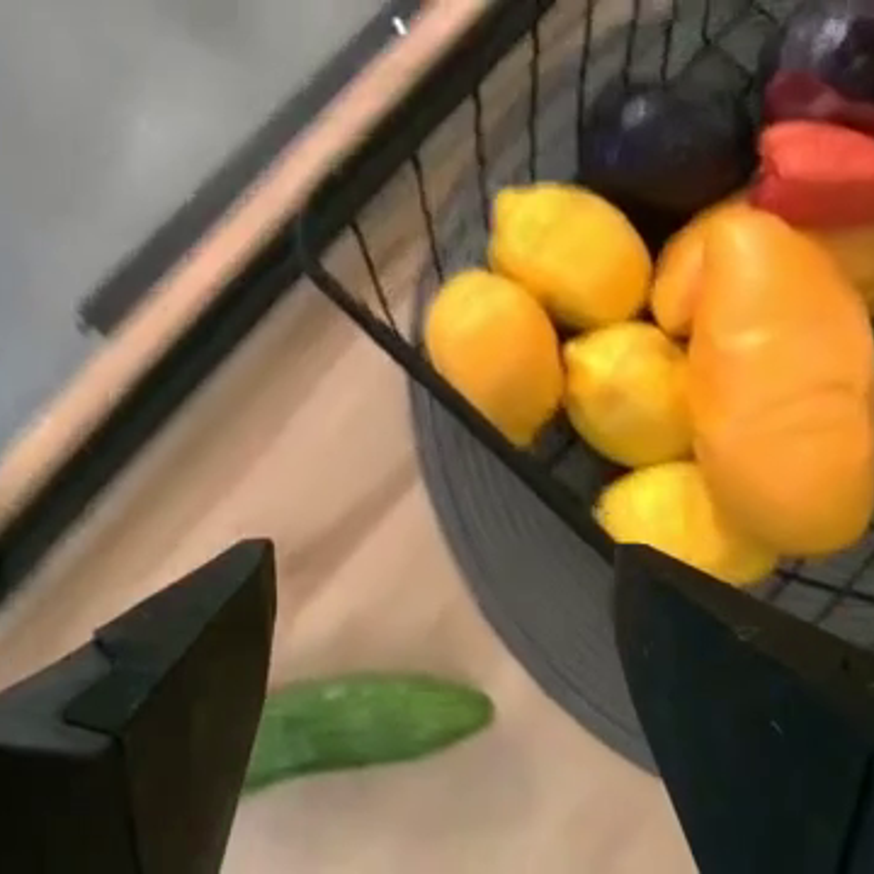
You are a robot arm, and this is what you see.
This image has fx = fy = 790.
Operator: After rotating the frame by 180°, which direction from the yellow lemon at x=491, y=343, left or right, would you look to find the cucumber?
Robot: right
Operator: From the camera's spot, on which side of the cucumber should I tell someone to look for the yellow lemon, left or right?
Robot: right
Operator: If you index the photo as a matrix with rows counted from the top, does the yellow lemon sit in a later row than the cucumber?
Robot: no
Operator: In a y-up frame laid over the photo, is the y component of the offset vector from the cucumber toward the yellow lemon negative or positive?
Robot: positive
